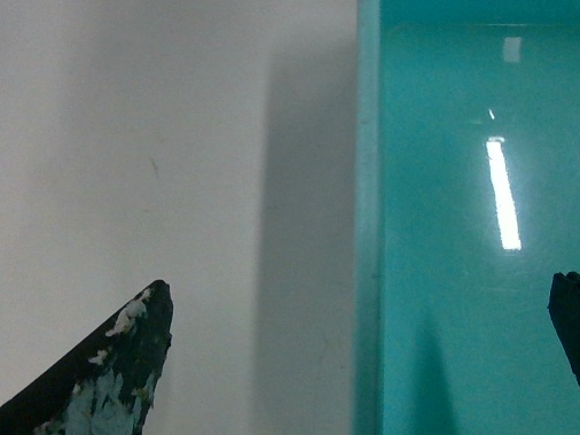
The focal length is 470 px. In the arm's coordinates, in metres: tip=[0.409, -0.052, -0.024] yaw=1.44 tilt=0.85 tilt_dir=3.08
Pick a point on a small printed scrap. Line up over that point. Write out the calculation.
Small printed scrap: pixel (86, 406)
Where the gripper would land: (366, 311)
Gap right in the image ≈ -0.043 m
Gap up in the image ≈ -0.018 m
Image right, in the arm's axes = (cos(yaw), sin(yaw)) = (cos(1.44), sin(1.44)) = (0.130, 0.991)
Image up, in the arm's axes = (-sin(yaw), cos(yaw)) = (-0.991, 0.130)
Move = gap right · image right + gap up · image up = -0.043 · (0.130, 0.991) + (-0.018) · (-0.991, 0.130) = (0.012, -0.045) m
Target = tip + move = (0.409, -0.052) + (0.012, -0.045) = (0.421, -0.097) m
Length of the move = √(0.012² + (-0.045)²) = 0.047 m
Lined up before the move (within 0.02 m)? 0.047 ≥ 0.02, so no
